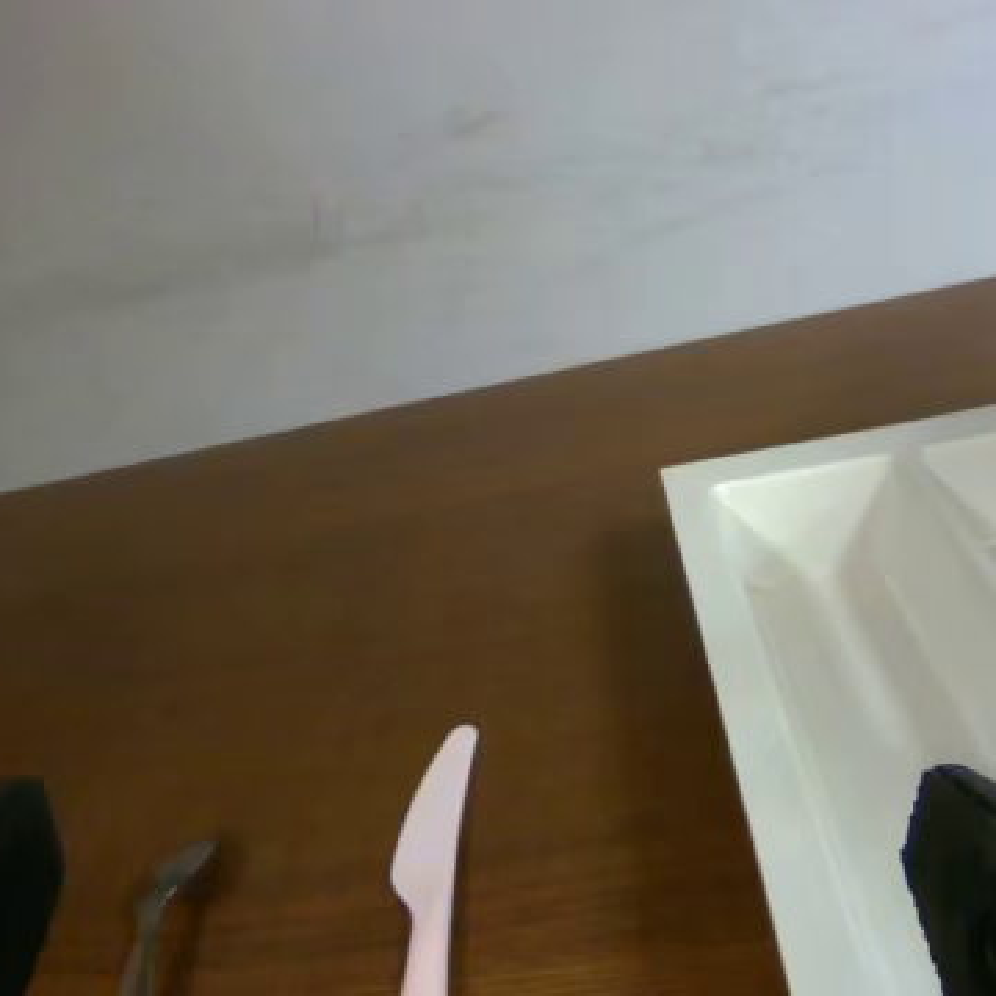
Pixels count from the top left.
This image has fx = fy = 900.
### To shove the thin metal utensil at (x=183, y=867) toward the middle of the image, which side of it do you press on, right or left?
Left

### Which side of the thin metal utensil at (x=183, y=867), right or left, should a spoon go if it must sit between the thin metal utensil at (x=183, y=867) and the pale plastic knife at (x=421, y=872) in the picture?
Right

